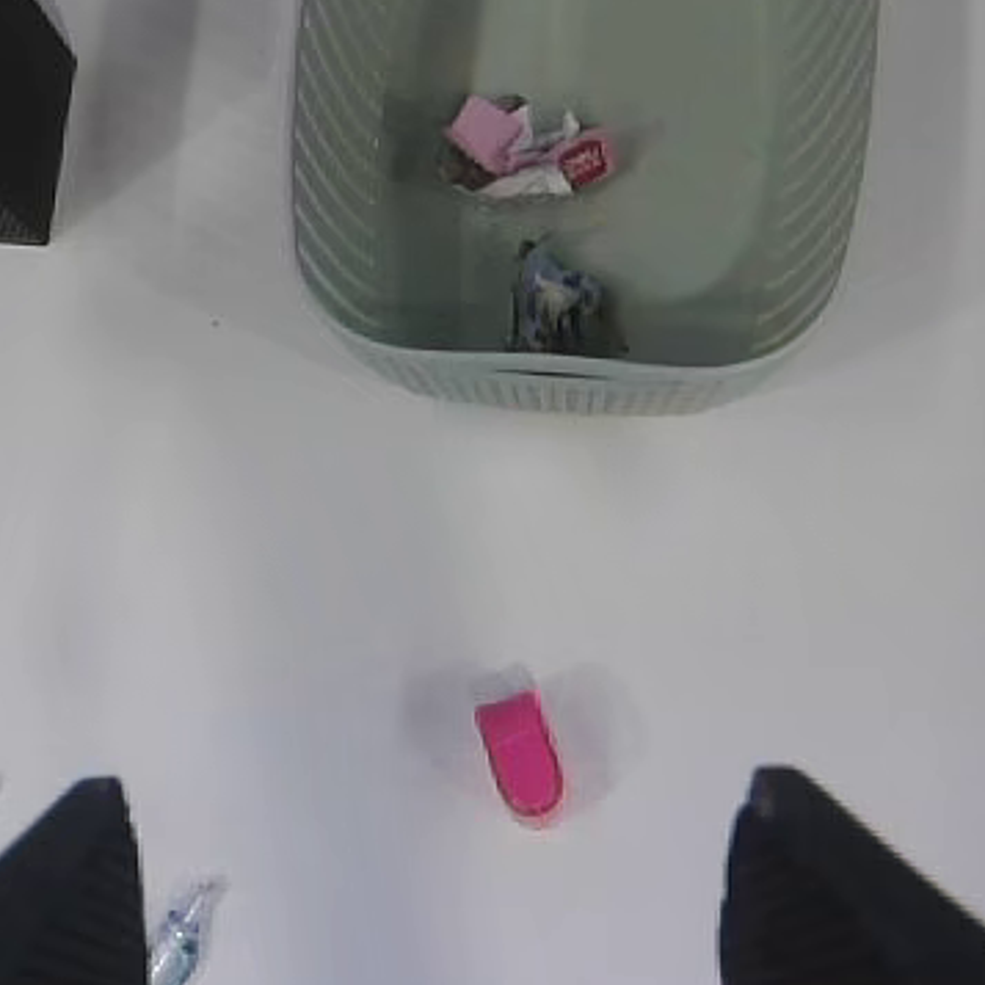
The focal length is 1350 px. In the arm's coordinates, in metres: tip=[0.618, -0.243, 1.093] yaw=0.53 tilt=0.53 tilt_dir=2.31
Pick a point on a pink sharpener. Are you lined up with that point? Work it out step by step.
Pink sharpener: at (514, 724)
Where the gripper would land: (521, 699)
Offset right in the picture ≈ -0.002 m
Offset up in the picture ≈ -0.007 m
Picture right, in the arm's axes = (cos(yaw), sin(yaw)) = (cos(0.53), sin(0.53)) = (0.863, 0.506)
Picture up, in the arm's axes = (-sin(yaw), cos(yaw)) = (-0.506, 0.863)
Move = offset right · picture right + offset up · picture up = -0.002 · (0.863, 0.506) + (-0.007) · (-0.506, 0.863) = (0.002, -0.007) m
Target = tip + move = (0.618, -0.243) + (0.002, -0.007) = (0.620, -0.250) m
Distance to move = √(0.002² + (-0.007)²) = 0.007 m
Lined up (within 0.02 m)? 0.007 < 0.02, so yes
